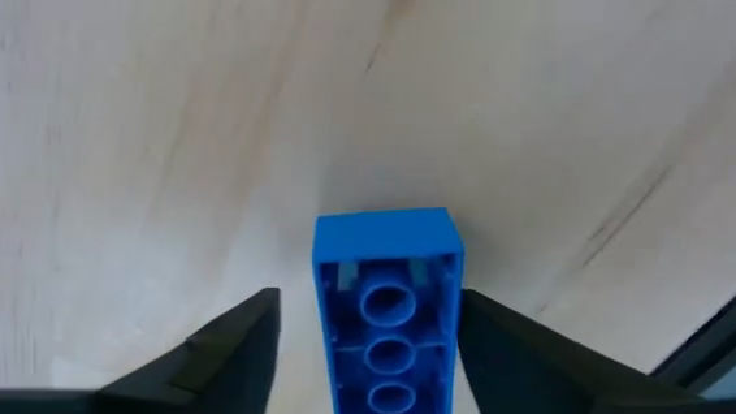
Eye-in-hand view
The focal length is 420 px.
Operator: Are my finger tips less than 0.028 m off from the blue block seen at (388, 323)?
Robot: yes
